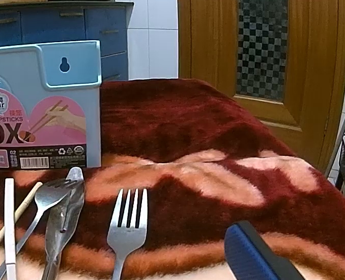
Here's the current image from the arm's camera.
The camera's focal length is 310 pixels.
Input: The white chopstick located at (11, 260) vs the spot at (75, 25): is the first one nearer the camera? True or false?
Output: true
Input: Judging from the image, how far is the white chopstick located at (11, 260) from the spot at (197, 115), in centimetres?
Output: 29.1
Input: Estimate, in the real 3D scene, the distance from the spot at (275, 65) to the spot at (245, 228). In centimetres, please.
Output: 146.7
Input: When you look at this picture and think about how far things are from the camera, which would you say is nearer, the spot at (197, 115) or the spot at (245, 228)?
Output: spot at (245, 228)
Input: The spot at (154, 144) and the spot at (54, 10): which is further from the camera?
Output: spot at (54, 10)
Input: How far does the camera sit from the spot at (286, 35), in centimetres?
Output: 136.8
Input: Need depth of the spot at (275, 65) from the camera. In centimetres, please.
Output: 143.9
